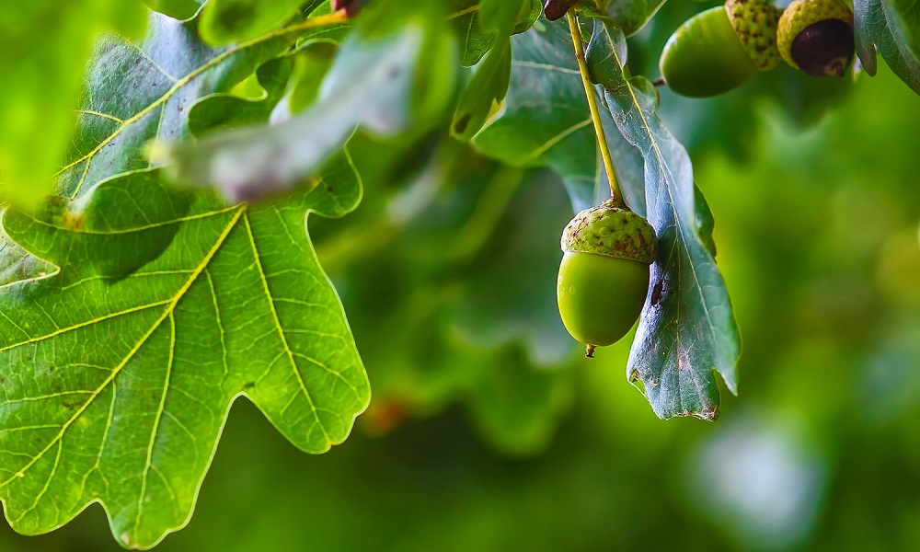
Query: Depth of the green acorn at pixel (604,273) from the viewer?
Result: ~26.0 centimeters.
Query: Give me the range from the camera to the dark green leaf at pixel (682,261).
Result: ~25.4 centimeters.
Query: For this image, determine the depth of the speckled acorn cap at pixel (611,234).
Result: ~26.1 centimeters.
Query: Please report the distance between the lens and the spot at pixel (232,74).
Result: ~28.3 centimeters.
Query: Tell me the distance from the viewpoint to the spot at pixel (35,250).
Result: ~28.0 centimeters.
